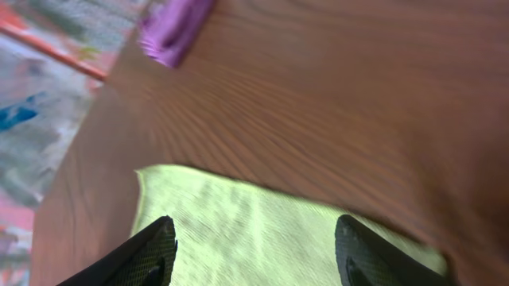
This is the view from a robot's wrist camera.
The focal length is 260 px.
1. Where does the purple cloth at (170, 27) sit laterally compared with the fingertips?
125 millimetres to the left.
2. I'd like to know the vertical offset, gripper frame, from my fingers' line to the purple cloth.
68 millimetres up.
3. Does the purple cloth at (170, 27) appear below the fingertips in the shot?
No.
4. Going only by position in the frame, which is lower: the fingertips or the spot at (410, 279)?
The spot at (410, 279).
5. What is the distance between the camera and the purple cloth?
Around 385 millimetres.
